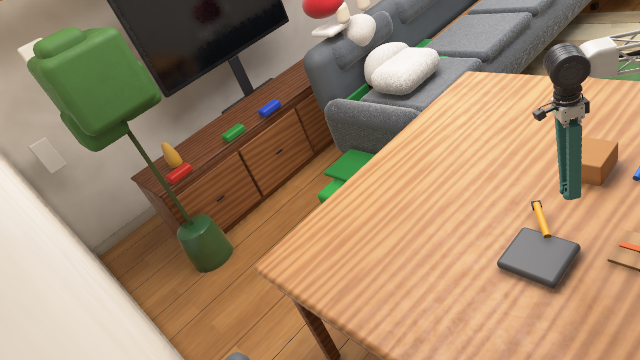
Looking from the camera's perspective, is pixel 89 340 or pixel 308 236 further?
pixel 308 236

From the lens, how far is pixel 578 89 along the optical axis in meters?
1.116

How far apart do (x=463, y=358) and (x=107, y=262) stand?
326.2cm

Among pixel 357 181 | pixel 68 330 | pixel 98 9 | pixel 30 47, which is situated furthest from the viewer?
pixel 98 9

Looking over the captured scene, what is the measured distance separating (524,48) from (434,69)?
2.666 feet

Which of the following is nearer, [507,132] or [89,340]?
[89,340]

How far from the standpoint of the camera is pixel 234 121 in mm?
3548

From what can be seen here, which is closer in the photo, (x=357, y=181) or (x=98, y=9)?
(x=357, y=181)

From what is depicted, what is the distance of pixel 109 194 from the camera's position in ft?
12.339

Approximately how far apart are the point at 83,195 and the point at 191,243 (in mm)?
1253

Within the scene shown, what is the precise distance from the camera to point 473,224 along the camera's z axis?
1.652m

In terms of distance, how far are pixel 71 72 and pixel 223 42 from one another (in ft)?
5.164

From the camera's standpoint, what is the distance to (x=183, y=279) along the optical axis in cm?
317.9

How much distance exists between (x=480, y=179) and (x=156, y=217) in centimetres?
306.3

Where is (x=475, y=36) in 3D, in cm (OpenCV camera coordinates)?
(118.6, -109.4, 339.7)

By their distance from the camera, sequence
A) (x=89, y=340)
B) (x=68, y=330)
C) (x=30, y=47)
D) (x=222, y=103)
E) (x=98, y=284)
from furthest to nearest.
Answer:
(x=222, y=103)
(x=30, y=47)
(x=98, y=284)
(x=89, y=340)
(x=68, y=330)

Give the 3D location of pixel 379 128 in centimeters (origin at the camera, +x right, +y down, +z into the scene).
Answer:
(37.8, -32.7, 282.7)

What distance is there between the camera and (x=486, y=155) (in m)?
1.939

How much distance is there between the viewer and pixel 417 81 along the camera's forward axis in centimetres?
295.2

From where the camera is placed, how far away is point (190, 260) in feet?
10.310

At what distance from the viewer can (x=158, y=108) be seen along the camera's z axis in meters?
3.868

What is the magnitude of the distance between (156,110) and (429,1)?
247.4 cm

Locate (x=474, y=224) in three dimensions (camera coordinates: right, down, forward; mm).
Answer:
(572, 165, 1650)
